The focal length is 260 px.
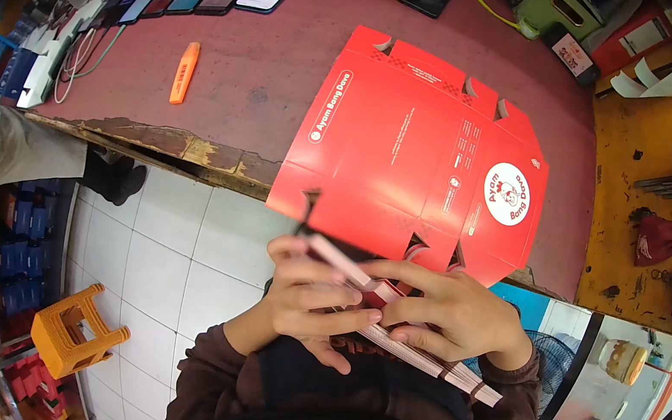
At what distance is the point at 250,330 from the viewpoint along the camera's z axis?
0.920 feet

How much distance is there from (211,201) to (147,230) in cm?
39.1

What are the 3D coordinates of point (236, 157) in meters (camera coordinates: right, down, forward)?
(-0.124, -0.067, 0.310)

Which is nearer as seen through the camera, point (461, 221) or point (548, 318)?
point (461, 221)

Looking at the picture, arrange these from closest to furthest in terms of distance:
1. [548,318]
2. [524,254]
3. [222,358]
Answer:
[222,358]
[524,254]
[548,318]

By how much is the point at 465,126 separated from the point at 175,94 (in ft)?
1.311

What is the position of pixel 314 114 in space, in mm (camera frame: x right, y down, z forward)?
(-24, -112, 294)

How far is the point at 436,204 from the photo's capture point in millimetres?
293

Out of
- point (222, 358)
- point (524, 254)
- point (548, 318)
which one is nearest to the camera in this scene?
point (222, 358)

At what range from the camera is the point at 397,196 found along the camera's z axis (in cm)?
29.2

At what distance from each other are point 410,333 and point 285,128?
0.267 m

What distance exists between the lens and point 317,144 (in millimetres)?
293

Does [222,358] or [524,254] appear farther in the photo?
[524,254]

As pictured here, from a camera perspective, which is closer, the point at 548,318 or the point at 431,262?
the point at 431,262

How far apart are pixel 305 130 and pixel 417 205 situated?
0.507 ft

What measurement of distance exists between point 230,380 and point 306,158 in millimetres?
264

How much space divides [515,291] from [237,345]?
1203 mm

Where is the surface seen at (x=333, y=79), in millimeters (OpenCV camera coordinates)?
(-3, -162, 299)

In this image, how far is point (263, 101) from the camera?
1.039 feet

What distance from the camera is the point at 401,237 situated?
29.0cm

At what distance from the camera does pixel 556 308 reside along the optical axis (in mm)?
1109

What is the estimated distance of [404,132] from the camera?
29.8 centimetres

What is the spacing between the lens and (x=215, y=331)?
0.942 feet
